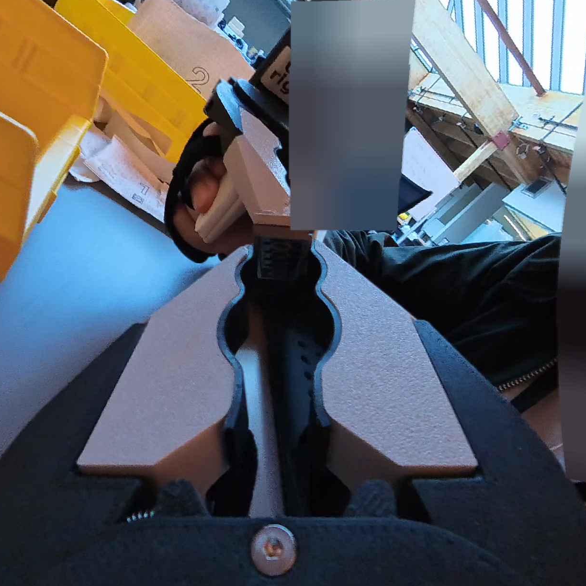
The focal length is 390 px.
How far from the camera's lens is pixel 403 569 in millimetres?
50

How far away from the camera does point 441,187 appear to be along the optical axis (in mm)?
4229

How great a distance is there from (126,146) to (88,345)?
27.6 cm

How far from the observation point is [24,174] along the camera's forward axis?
0.469ft

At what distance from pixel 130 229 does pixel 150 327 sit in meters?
0.28

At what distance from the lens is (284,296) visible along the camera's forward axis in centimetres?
42.5

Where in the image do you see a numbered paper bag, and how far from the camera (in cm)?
(192, 55), 57.7 cm

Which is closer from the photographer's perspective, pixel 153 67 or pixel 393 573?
pixel 393 573

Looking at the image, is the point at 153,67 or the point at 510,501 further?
the point at 153,67

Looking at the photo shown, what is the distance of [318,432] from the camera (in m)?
0.08

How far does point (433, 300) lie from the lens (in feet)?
1.45

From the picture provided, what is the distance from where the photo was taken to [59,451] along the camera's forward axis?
67 millimetres

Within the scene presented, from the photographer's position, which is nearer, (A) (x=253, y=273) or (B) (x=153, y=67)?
(A) (x=253, y=273)

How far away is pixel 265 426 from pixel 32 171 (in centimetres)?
21.5

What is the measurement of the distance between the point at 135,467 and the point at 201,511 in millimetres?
14

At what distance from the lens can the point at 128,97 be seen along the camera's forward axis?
0.46 metres

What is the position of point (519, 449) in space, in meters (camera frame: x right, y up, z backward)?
(0.039, -0.027, -0.068)

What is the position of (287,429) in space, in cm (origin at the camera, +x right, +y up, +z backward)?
(-0.4, -9.8, -28.2)
